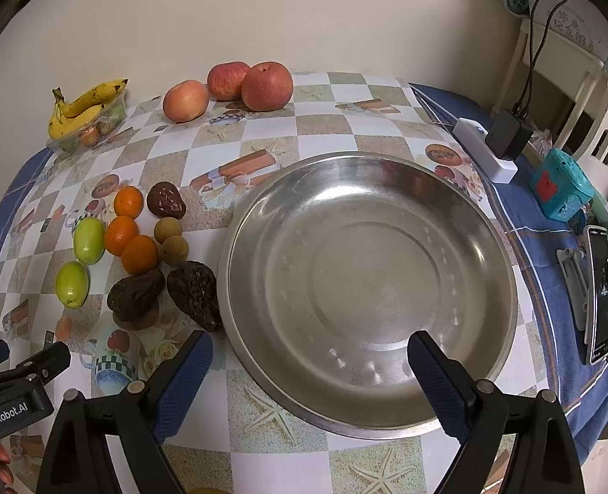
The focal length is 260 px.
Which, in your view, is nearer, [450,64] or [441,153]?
[441,153]

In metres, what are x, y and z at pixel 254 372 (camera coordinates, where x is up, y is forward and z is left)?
(-0.070, 0.131, 0.028)

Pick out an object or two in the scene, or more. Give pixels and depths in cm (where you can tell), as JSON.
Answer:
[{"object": "large steel plate", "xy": [367, 276], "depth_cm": 20.1}, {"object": "teal toy", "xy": [561, 184]}, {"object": "charger", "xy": [491, 142], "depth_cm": 25.9}, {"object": "phone", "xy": [600, 293]}]

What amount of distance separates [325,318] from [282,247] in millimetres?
68

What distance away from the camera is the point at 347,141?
0.916ft

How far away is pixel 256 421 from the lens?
0.463ft

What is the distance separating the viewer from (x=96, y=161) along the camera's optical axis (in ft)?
0.983

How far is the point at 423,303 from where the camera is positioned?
18.7 cm

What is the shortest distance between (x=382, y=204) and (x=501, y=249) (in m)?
0.121

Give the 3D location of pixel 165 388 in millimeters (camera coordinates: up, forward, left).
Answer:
(-44, 65, 45)

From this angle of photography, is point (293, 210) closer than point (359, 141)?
Yes

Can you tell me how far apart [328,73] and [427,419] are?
0.519 meters

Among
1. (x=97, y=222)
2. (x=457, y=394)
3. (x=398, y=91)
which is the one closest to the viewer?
(x=457, y=394)

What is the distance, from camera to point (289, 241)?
21.5 centimetres

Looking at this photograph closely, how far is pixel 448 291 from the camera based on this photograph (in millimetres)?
191

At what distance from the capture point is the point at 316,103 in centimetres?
35.5

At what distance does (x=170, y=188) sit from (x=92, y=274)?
0.124 meters

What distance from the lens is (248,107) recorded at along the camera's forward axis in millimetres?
329
